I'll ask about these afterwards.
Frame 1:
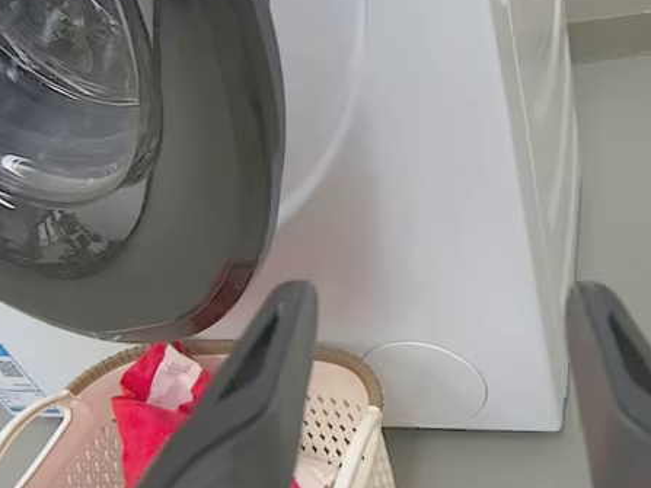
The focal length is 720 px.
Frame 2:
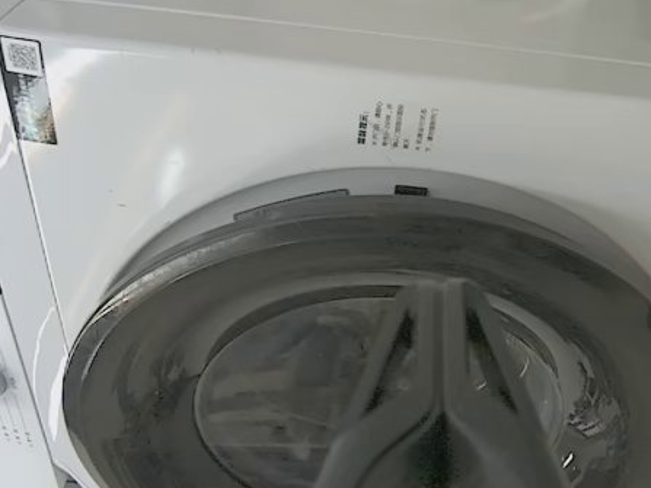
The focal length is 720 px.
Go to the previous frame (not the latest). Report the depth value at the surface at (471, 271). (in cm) 51.2
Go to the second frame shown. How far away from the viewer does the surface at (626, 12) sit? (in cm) 52.5
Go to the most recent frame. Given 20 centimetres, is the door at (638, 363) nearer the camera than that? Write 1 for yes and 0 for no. 0
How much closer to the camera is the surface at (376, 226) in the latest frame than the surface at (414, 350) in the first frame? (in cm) 15.2
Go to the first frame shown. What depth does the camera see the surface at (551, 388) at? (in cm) 56.6
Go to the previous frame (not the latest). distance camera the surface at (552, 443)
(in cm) 62.0
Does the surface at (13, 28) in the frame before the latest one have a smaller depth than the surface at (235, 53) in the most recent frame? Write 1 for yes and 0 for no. 0
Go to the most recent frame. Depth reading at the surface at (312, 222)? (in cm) 42.8
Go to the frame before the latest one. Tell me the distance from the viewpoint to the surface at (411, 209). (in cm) 49.3
